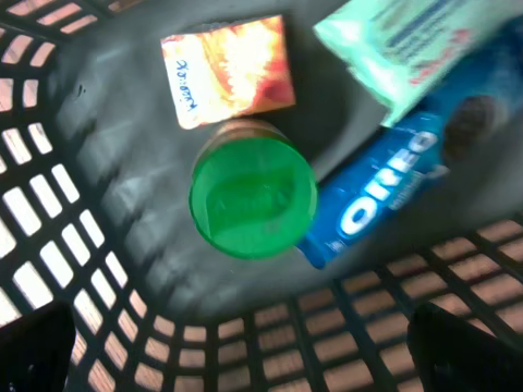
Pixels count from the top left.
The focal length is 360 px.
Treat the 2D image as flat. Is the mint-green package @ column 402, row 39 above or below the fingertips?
above
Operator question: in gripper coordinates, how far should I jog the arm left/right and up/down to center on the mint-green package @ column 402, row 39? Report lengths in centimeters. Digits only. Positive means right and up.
+10.0, +6.4
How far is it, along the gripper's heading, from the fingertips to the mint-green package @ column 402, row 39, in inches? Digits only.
6.5
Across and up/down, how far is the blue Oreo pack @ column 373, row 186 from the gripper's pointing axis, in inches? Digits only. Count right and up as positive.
+3.6, -1.1
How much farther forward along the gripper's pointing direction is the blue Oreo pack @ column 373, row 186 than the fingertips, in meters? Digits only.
0.150
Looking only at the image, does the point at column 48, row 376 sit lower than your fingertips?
yes
